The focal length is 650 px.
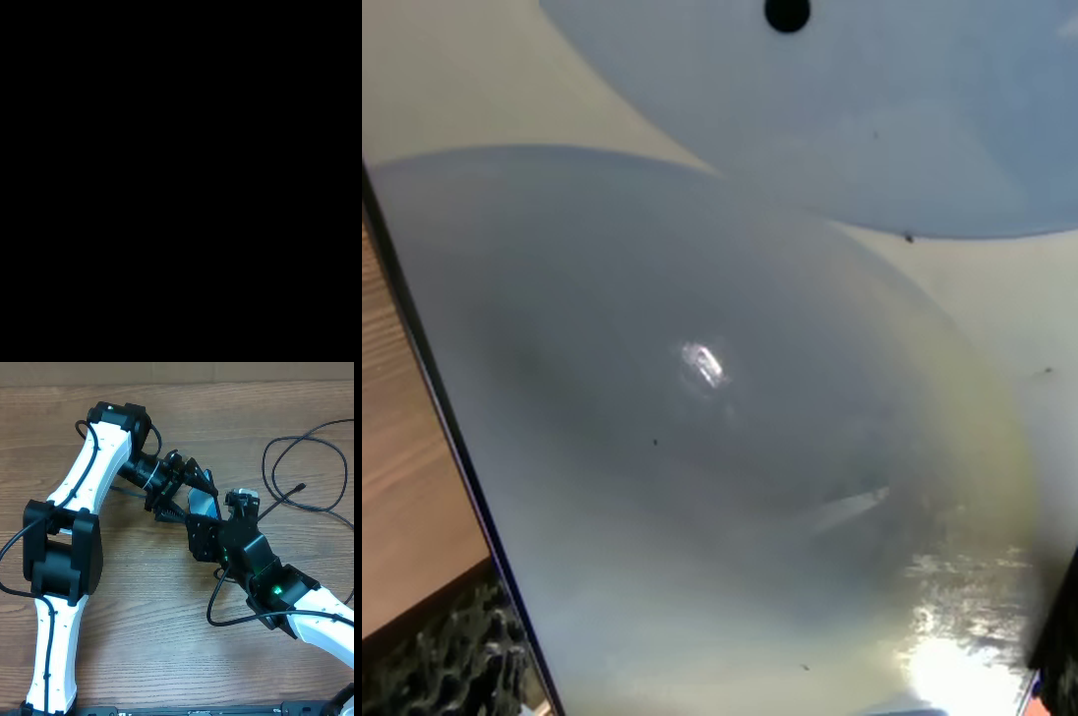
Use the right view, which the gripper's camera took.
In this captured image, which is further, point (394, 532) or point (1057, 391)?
point (394, 532)

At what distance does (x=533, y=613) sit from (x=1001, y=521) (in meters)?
0.060

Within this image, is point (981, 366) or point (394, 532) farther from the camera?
point (394, 532)

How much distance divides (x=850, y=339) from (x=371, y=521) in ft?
0.863

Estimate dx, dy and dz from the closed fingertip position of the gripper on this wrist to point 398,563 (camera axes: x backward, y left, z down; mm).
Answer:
(-220, 157, 61)

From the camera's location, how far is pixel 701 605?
8.2cm

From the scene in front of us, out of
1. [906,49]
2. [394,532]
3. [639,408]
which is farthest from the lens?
[394,532]

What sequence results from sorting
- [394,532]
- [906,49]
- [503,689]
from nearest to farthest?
[906,49], [503,689], [394,532]

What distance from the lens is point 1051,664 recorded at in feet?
0.276

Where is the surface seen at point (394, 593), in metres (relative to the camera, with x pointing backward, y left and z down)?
(-0.336, 0.158, 0.116)

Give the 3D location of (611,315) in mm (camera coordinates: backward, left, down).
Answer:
(-64, 10, -4)

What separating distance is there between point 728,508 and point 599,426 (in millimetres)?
17

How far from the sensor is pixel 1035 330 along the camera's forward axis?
5.8 cm

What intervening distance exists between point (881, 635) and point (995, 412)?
36 mm

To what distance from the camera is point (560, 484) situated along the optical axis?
7.4 centimetres

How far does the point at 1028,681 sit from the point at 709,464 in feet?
0.188

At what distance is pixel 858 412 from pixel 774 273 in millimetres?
17

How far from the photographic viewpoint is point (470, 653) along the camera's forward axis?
3.13 inches

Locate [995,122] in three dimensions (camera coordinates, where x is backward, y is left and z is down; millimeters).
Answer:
(-50, -22, -19)

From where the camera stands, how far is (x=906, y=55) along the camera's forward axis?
0.048 m

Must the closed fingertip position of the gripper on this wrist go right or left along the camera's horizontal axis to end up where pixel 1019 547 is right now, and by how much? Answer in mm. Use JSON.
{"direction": "right", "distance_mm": 24}

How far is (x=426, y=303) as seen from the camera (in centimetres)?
6.5

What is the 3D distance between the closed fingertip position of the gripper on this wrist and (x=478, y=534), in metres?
0.305

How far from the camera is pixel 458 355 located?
2.67 inches

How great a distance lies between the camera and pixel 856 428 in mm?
66

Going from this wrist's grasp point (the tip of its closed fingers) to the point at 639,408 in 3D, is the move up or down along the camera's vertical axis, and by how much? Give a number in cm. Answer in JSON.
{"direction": "up", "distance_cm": 2.9}

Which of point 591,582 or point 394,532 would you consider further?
point 394,532
